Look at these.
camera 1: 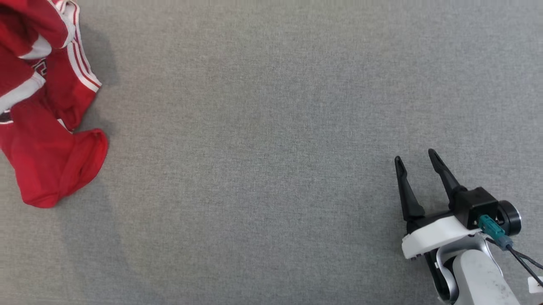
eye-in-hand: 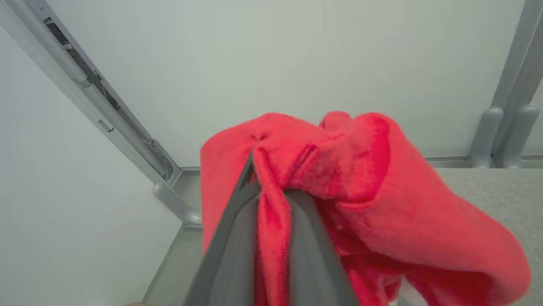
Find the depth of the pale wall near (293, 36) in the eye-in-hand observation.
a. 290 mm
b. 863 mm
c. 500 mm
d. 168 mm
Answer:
c
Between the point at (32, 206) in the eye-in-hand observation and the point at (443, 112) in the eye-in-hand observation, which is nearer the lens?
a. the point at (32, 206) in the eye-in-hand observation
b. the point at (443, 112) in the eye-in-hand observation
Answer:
a
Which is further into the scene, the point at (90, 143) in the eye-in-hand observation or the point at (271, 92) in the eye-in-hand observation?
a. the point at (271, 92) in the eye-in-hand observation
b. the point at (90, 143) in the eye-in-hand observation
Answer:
a
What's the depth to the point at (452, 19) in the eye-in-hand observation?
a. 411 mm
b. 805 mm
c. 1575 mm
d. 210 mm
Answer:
a
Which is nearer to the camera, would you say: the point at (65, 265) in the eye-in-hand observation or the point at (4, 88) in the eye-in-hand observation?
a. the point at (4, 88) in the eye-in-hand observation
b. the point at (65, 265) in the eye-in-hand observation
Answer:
a
